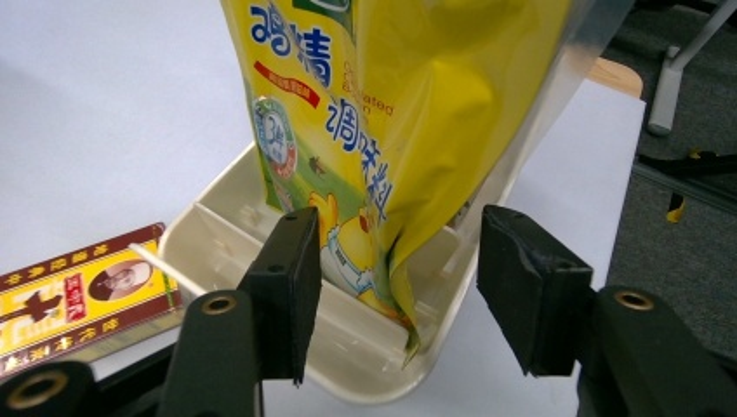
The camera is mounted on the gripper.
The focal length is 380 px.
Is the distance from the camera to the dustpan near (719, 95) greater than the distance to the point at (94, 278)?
not visible
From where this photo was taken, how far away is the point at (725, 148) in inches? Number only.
50.1
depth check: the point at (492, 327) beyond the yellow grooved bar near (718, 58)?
not found
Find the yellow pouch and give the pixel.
(409, 113)
